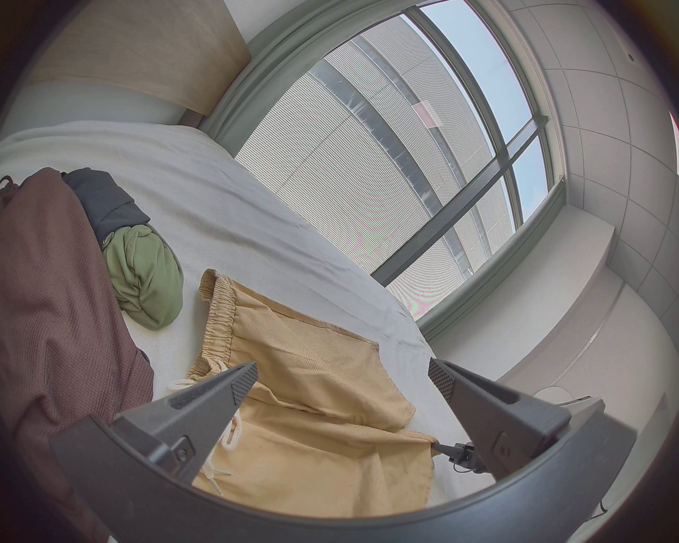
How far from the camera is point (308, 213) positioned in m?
1.178

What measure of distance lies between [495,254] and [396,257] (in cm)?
110.0

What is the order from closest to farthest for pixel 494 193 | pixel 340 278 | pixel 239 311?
1. pixel 239 311
2. pixel 340 278
3. pixel 494 193

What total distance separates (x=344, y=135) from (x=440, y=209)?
952mm

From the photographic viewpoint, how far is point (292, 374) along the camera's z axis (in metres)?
0.187

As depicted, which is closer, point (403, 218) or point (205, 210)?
point (205, 210)

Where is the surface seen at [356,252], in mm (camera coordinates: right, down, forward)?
(132, -153, 1420)

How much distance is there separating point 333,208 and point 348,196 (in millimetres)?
130

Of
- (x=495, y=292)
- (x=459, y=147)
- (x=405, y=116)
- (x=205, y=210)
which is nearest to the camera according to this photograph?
(x=205, y=210)

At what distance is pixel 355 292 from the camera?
77.3 centimetres

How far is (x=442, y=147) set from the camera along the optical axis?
3.569 ft

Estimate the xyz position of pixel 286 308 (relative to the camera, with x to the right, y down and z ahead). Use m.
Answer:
(-0.102, 0.070, 0.341)

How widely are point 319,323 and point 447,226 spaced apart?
1353 mm

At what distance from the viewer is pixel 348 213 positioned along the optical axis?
1.242 metres

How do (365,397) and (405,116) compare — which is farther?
(405,116)

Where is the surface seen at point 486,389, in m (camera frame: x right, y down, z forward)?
(0.054, 0.043, 0.049)

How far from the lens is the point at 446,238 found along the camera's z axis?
54.63 inches

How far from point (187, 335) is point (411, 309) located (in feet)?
5.953

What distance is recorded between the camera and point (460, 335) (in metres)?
1.720

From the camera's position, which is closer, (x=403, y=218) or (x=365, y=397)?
(x=365, y=397)

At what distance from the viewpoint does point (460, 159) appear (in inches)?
45.48

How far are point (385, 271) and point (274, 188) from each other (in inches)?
40.68

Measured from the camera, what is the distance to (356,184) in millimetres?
1141
